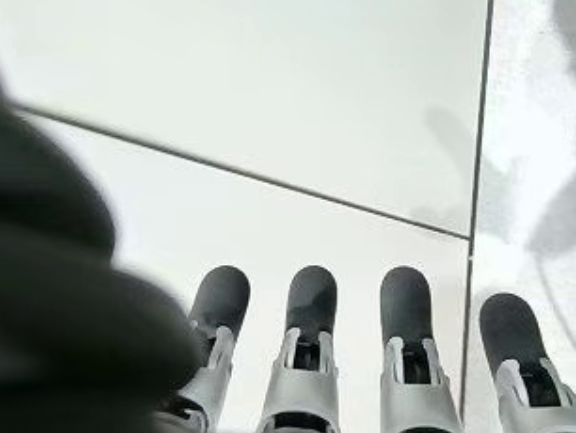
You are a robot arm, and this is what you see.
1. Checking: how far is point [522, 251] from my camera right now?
550 mm
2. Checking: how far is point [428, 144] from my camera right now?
437 mm
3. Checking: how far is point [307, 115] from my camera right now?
325 mm
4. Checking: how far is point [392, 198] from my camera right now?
390 mm
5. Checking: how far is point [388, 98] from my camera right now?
395 mm
